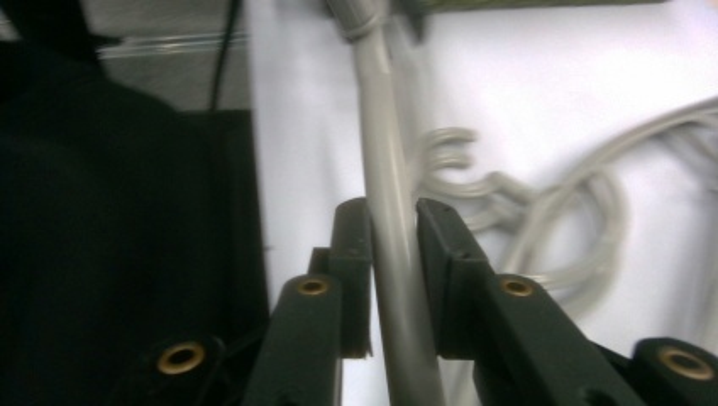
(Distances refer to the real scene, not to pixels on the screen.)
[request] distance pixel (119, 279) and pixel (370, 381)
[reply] 14.7 centimetres.
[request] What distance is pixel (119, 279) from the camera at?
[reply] 20.2 centimetres.
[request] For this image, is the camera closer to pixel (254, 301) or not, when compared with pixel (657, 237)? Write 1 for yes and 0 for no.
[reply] 1
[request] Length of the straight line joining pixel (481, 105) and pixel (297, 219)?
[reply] 17.4 centimetres.
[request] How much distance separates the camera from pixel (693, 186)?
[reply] 26.8 centimetres.
